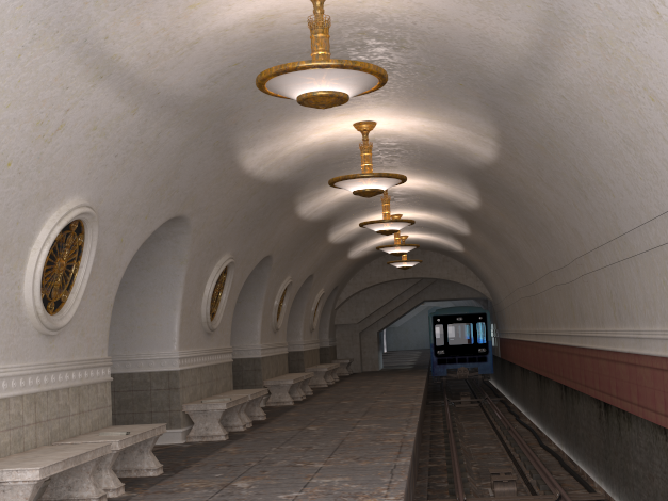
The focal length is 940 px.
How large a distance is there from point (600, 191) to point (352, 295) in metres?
22.4

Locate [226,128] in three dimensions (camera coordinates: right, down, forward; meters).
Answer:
(-1.15, -1.31, 10.26)

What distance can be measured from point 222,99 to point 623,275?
4.58 m

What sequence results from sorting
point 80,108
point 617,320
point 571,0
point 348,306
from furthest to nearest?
point 348,306 → point 617,320 → point 80,108 → point 571,0

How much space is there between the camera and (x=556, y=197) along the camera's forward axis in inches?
451

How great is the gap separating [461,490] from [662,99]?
7.37m

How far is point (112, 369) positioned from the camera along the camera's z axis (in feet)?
42.2

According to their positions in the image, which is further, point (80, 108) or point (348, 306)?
point (348, 306)

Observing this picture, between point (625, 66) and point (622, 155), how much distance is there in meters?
1.62

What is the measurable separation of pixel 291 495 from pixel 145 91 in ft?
11.9

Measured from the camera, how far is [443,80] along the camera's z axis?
963cm

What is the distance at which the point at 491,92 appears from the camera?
9.33 m

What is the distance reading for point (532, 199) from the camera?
42.3 feet

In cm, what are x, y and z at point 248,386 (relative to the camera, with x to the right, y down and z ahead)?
(-168, 268, 1870)

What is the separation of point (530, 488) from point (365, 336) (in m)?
19.3

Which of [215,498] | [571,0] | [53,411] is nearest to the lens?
[571,0]

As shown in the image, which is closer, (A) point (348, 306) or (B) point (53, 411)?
(B) point (53, 411)

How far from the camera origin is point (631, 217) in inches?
345

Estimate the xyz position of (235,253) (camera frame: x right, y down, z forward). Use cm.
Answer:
(-153, 4, 1487)

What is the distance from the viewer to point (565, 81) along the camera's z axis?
7.69 meters

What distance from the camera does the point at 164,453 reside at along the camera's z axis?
11598mm

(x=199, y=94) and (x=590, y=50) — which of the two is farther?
(x=199, y=94)

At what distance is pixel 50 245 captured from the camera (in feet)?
26.4
